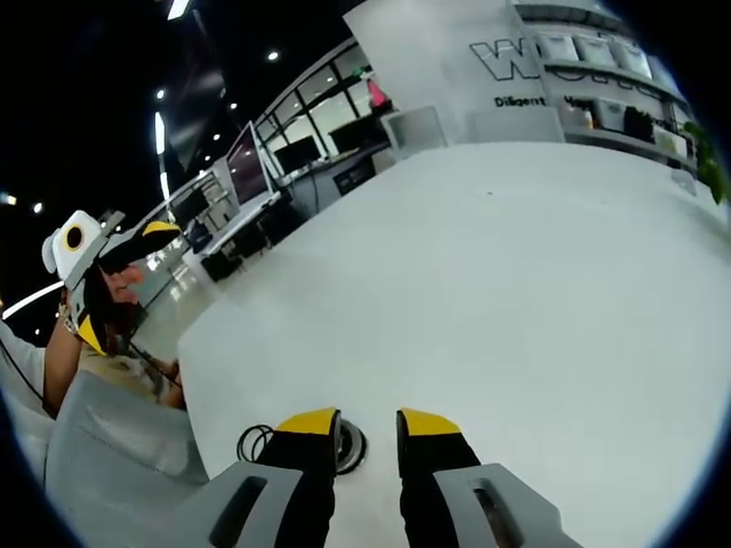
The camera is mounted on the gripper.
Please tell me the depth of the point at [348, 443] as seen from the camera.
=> Roughly 5.5 inches from the viewpoint.
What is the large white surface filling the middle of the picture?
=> A white tabletop
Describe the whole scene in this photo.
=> The wide-angle view shows an indoor office-like space with a dark ceiling dotted with lights. A big white table takes up most of the picture, with a small round object and thin black loops near its closest edge. Someone at the left holds a device with yellow-tipped jaws, and there are screens and shelves in the background.
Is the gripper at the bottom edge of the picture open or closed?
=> Open
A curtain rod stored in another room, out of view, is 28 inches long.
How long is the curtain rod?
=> The curtain rod is 28 inches long.
